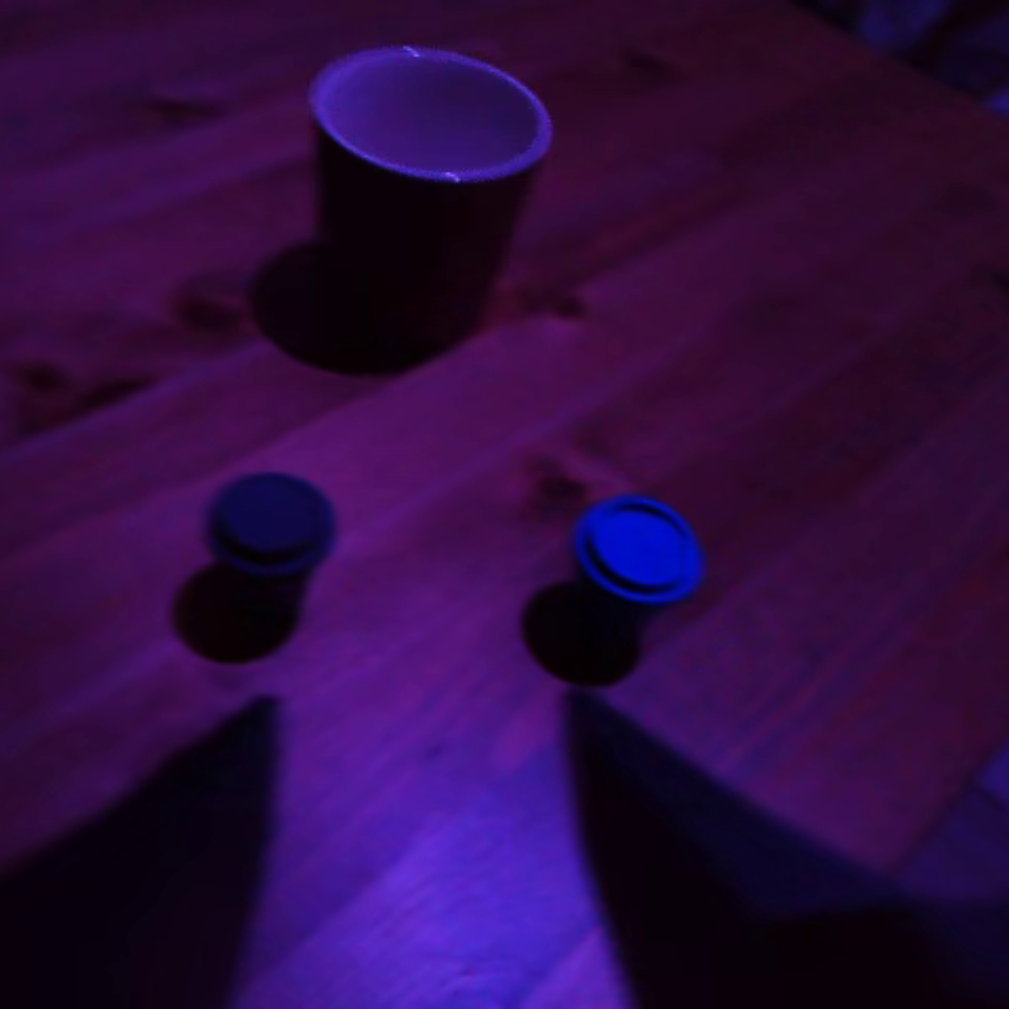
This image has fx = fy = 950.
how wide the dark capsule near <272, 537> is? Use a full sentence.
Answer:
From the image, the width of the dark capsule near <272, 537> is estimated at 3.5 cm.
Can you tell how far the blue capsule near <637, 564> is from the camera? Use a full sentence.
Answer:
The blue capsule near <637, 564> has a depth from the camera of 27.1 cm.
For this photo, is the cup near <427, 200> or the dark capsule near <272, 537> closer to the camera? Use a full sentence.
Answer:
Between the cup near <427, 200> and the dark capsule near <272, 537>, the lens is nearest to the dark capsule.
